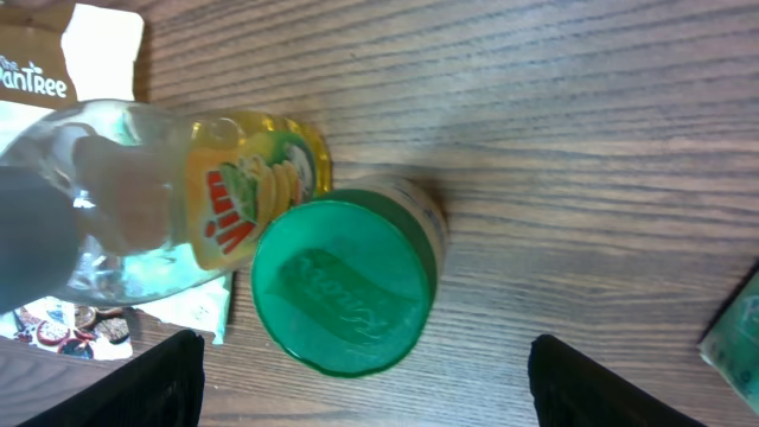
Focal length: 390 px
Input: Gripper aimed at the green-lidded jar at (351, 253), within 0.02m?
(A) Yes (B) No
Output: A
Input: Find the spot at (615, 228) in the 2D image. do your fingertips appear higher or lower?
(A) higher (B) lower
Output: B
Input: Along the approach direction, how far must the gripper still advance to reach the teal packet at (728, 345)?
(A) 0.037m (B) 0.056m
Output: B
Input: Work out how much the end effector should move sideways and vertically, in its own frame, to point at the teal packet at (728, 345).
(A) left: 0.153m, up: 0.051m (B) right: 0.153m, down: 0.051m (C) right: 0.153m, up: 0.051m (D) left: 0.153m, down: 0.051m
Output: B
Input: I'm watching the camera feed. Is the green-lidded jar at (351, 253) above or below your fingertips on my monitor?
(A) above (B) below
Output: A
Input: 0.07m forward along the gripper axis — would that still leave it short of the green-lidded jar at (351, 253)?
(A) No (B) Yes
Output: A
